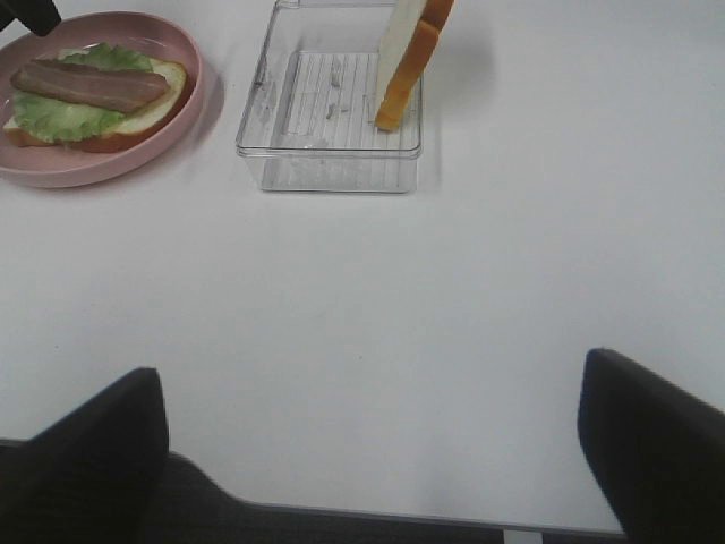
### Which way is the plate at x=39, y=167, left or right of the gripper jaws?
Going by the photo, left.

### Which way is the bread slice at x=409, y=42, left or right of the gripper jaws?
Going by the photo, right.

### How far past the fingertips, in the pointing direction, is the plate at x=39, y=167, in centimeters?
34.7 cm forward.

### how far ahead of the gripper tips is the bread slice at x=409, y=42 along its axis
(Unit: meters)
0.313 m in the pointing direction.

